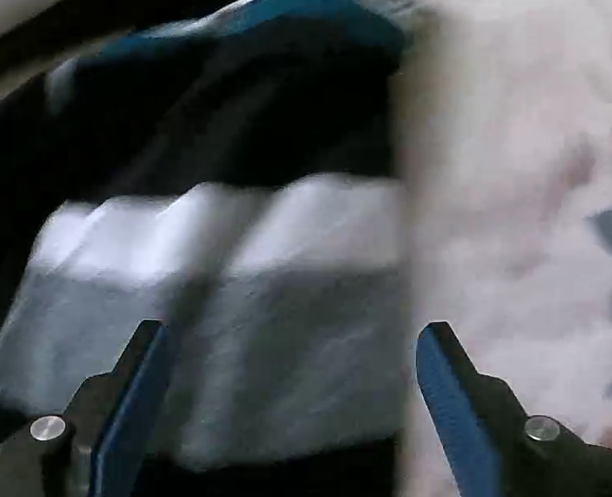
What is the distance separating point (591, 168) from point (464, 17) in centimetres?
8.2

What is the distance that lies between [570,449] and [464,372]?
2.9 cm

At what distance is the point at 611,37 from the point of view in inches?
6.45

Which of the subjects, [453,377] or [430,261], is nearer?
[453,377]

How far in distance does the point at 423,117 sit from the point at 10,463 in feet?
0.582

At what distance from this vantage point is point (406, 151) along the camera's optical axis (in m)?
0.187

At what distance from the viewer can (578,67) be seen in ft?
0.548

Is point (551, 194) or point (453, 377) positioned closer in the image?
point (453, 377)

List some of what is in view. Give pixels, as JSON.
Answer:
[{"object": "striped garment", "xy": [217, 253]}]

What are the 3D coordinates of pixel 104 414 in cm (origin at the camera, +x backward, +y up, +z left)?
(-8.1, -3.1, 3.6)

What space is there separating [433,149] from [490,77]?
0.039 meters

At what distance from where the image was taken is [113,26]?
0.224m

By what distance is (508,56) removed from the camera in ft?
0.584

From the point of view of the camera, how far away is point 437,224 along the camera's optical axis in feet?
0.599

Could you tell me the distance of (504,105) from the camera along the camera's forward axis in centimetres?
17.8

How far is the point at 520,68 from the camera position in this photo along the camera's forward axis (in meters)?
0.176

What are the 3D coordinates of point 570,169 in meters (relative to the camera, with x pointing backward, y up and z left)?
(-0.167, 0.028, -0.101)
